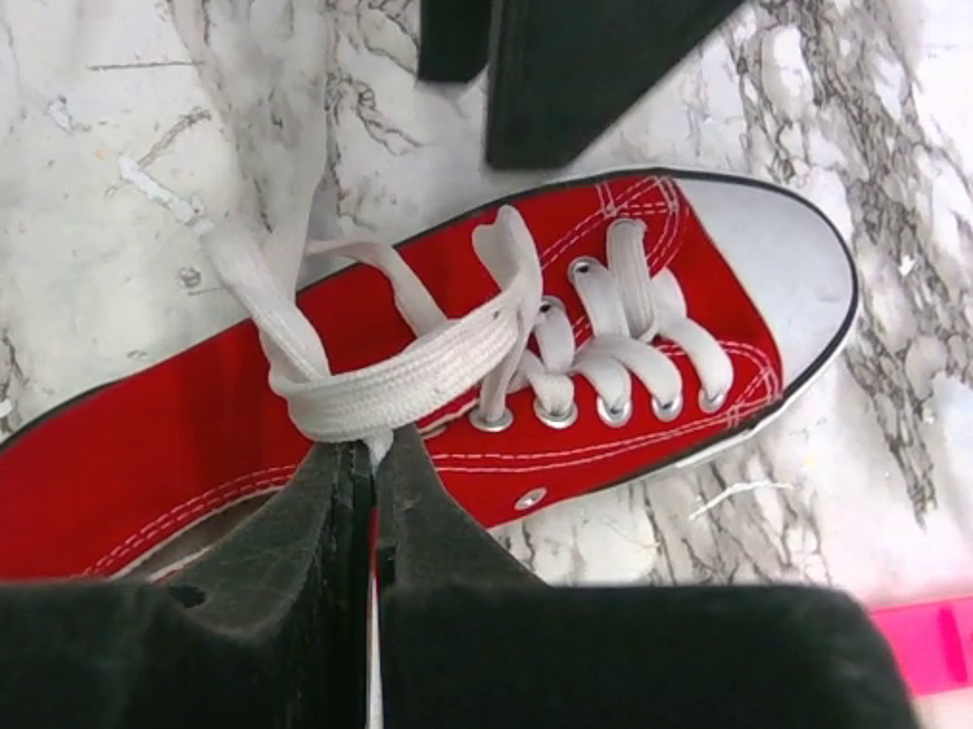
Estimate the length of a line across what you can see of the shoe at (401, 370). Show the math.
Actual size ~ 21.5 cm
Opposite edges: (28, 424), (856, 305)
Size in the image = sqrt((856 - 28)**2 + (424 - 305)**2) = 837 px
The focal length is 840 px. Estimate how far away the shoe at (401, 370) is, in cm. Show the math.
Distance = focal length * actual size / size in the image = 840 * 21.5 / 837 = 21.6 cm
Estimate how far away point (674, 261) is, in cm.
22.3
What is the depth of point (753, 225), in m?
0.23
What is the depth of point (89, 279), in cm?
22.0
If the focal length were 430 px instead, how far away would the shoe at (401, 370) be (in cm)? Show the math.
Distance = focal length * actual size / size in the image = 430 * 21.5 / 837 = 11.0 cm
